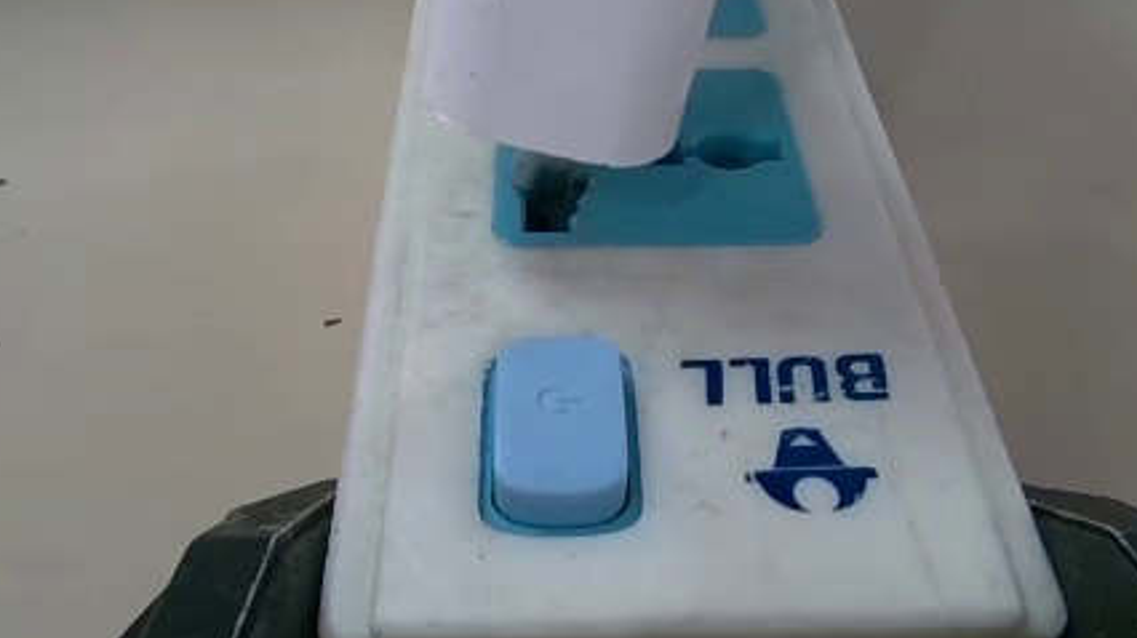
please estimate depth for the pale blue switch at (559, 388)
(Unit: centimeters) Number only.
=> 8.3
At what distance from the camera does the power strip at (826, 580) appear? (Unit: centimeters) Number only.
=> 7.6
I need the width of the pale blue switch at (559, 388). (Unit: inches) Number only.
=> 0.4
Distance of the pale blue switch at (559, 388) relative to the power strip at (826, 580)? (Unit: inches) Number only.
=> 1.0
